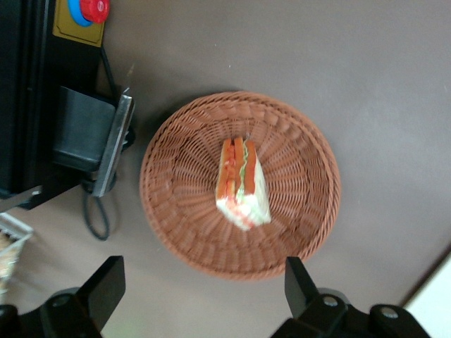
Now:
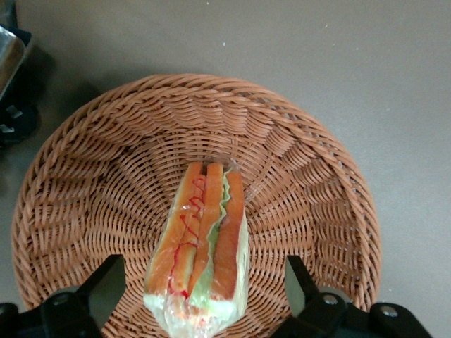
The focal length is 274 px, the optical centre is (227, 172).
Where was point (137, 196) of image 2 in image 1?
[198, 164]
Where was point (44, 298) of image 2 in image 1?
[163, 227]
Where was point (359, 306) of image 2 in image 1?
[331, 200]
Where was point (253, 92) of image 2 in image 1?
[249, 97]
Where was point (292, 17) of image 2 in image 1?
[266, 41]
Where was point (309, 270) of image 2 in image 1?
[306, 188]
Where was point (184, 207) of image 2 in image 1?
[226, 163]
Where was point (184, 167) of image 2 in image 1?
[221, 142]
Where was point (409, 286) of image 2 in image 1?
[373, 189]
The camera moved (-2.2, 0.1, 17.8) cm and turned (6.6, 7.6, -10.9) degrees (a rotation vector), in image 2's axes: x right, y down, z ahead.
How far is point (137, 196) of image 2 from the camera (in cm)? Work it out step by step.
Match in image 1: (198, 164)
Lens distortion: small
With the camera's turn undone = (198, 164) rotated by (-6.6, -7.6, 10.9) degrees = (160, 187)
Parallax in x = 160 - 137 = 23 px
Pixels from centre = 160 - 227 = -67 px
Depth = (focal length * move right - pixels from centre * move ahead) / parallax = (274 * (-2.2) - (-67) * 17.8) / 23 = (-602.8 - (-1192.6)) / 23 = 589.8 / 23 = 25.6 cm
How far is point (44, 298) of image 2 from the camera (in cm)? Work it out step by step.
Match in image 1: (163, 227)
Lens distortion: small
With the camera's turn undone = (163, 227) rotated by (-6.6, -7.6, 10.9) degrees = (108, 246)
Parallax in x = 108 - 44 = 64 px
Pixels from centre = 108 - 227 = -119 px
Depth = (focal length * move right - pixels from centre * move ahead) / parallax = (274 * (-2.2) - (-119) * 17.8) / 64 = (-602.8 - (-2118.2)) / 64 = 1515.4 / 64 = 23.7 cm
